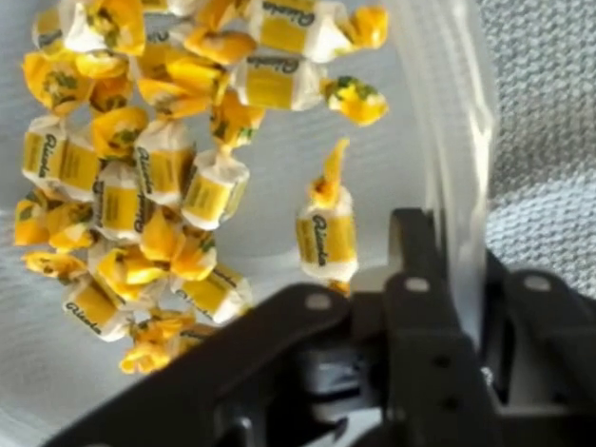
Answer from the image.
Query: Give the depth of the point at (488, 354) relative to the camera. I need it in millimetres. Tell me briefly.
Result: It's roughly 135 mm from the lens.
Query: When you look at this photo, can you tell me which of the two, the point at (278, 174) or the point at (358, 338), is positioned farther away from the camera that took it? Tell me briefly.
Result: My answer is the point at (278, 174).
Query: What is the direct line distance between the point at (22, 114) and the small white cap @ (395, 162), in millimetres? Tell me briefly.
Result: I can't see the small white cap here.
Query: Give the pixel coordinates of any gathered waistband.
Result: I can't tell, because I don't see any gathered waistband.
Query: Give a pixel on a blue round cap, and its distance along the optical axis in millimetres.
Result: I don't see any blue round cap in this image.
